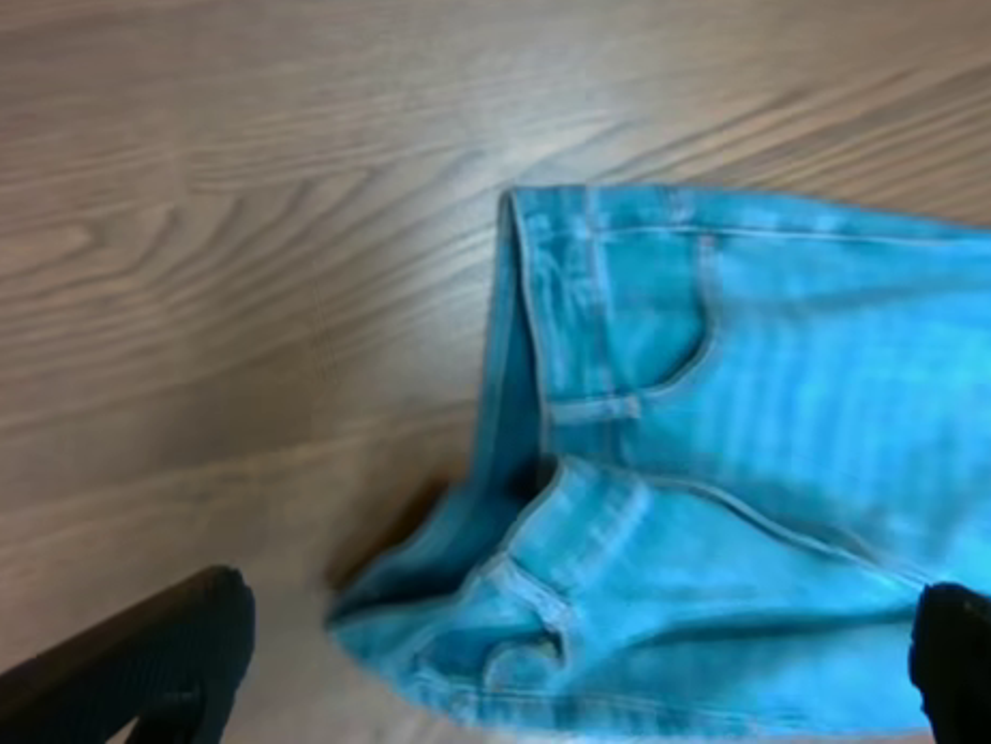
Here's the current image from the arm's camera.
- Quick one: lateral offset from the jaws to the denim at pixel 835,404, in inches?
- right: 5.5 in
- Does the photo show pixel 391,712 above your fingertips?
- no
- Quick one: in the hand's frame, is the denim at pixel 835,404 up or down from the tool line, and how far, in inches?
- down: 4.9 in
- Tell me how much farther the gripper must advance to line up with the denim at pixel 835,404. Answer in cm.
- roughly 27.3 cm
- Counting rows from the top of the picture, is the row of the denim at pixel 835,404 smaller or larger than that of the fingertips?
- smaller
